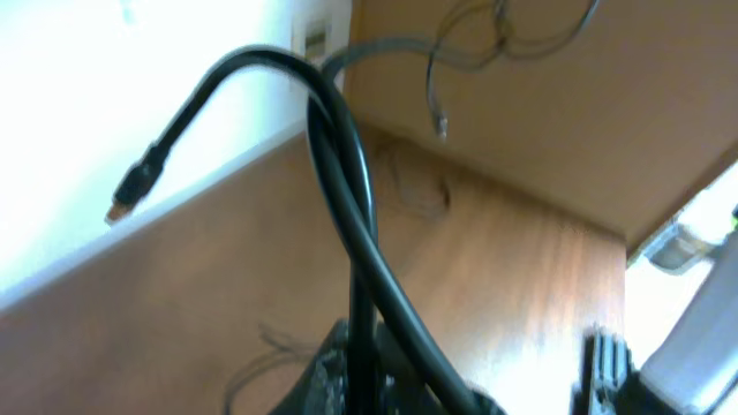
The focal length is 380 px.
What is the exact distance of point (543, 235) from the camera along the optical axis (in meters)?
0.82

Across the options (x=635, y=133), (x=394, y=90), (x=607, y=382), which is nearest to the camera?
(x=607, y=382)

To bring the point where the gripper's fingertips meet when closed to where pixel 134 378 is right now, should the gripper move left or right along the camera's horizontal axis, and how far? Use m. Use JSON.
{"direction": "left", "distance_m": 0.293}

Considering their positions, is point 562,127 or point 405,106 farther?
point 405,106

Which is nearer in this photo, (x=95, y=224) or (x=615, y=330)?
(x=95, y=224)

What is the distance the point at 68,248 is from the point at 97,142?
16.6cm

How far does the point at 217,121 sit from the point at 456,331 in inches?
22.01

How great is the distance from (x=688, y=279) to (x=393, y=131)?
2.08 m

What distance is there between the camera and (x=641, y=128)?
0.74m

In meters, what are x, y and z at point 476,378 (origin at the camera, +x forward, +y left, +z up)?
(0.541, -0.155, -0.248)

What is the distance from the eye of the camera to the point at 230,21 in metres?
0.62

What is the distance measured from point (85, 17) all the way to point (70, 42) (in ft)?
0.11

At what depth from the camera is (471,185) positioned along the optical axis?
0.92 m

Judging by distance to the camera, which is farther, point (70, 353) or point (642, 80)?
point (642, 80)

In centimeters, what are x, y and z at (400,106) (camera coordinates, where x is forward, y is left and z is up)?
(100.4, -8.3, 27.1)

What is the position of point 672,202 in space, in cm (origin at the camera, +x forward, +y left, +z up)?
(77.6, -63.5, 1.2)

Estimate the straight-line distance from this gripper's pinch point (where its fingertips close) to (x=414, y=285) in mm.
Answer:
571

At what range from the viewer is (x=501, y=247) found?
763 millimetres

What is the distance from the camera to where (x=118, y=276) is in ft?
1.85

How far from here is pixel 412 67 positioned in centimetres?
92.9

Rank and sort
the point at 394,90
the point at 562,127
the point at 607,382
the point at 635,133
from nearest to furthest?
the point at 607,382 < the point at 635,133 < the point at 562,127 < the point at 394,90

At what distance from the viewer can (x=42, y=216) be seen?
0.49 m

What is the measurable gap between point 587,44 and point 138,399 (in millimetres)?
926

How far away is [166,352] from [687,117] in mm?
958

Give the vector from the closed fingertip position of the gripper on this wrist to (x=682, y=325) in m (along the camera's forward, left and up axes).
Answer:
(0.268, -0.307, -0.082)

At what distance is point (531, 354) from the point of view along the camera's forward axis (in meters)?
0.59

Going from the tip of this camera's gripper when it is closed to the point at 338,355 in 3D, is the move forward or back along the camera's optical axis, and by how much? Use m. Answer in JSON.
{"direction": "back", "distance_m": 0.022}
